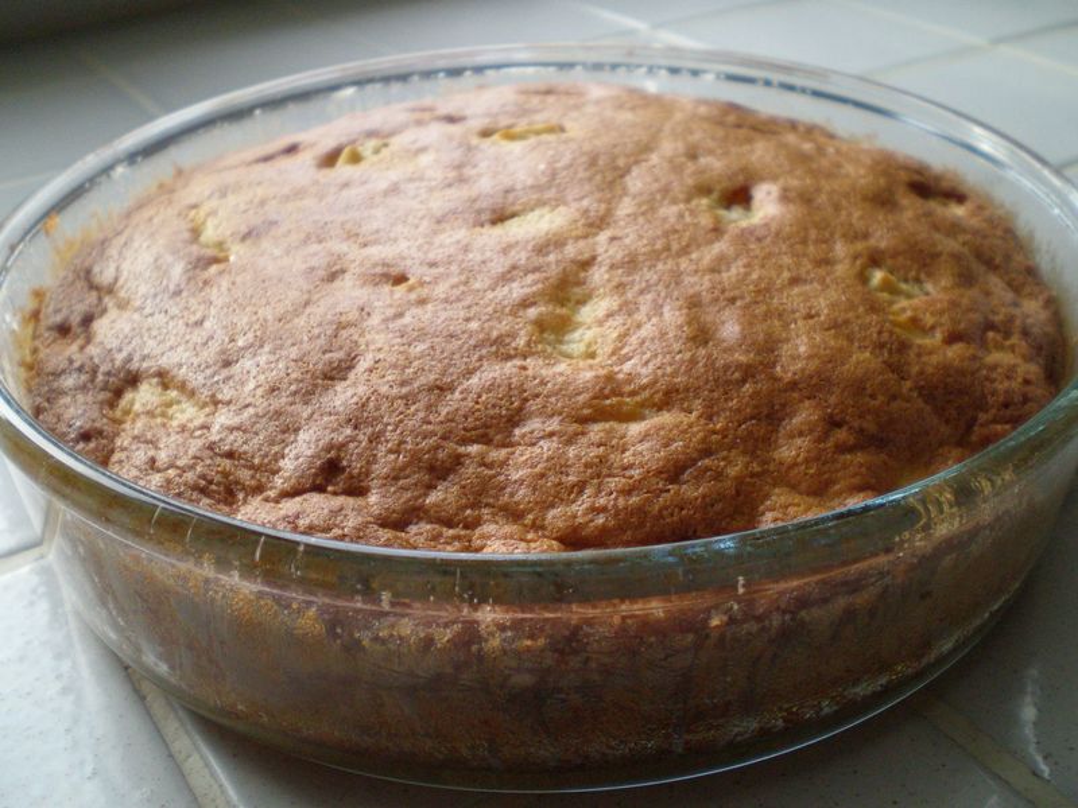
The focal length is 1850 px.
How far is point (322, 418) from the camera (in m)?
0.367
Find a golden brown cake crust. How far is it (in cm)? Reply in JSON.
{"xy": [547, 327], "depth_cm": 38.0}
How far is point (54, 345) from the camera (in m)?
0.402
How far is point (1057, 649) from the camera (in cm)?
37.5
